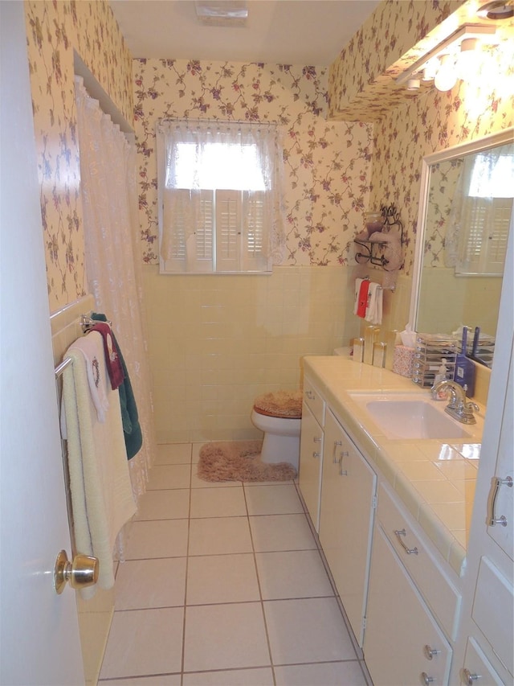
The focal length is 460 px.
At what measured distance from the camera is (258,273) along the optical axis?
3.30 meters

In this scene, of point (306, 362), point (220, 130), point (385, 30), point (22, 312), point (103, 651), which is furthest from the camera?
point (220, 130)

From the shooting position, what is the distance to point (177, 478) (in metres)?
3.05

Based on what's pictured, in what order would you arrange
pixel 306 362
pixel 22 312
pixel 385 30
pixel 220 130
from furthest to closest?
pixel 220 130 → pixel 306 362 → pixel 385 30 → pixel 22 312

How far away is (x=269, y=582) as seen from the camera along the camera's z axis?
2.16 m

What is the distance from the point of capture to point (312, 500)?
8.00ft

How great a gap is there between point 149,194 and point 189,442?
1818 mm

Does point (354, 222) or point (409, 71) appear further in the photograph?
point (354, 222)

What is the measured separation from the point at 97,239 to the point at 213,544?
5.30ft

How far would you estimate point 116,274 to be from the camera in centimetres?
225

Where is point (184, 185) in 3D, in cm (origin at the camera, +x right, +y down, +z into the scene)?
(-49, -105, 310)

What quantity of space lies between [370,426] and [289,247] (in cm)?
191

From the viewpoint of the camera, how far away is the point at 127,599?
6.70ft

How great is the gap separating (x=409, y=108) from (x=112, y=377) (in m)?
2.15

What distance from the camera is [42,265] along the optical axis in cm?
77

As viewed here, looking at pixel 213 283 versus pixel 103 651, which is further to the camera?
pixel 213 283

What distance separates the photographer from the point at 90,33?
1.84m

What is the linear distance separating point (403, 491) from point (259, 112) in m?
2.68

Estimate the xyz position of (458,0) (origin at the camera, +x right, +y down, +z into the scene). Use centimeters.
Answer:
(65, -111, 150)

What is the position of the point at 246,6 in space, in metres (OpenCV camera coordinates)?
(-0.05, -1.61, 2.23)

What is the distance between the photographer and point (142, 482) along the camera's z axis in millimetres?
2730

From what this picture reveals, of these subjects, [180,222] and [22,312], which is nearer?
[22,312]

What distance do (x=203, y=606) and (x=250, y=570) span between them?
0.30 meters
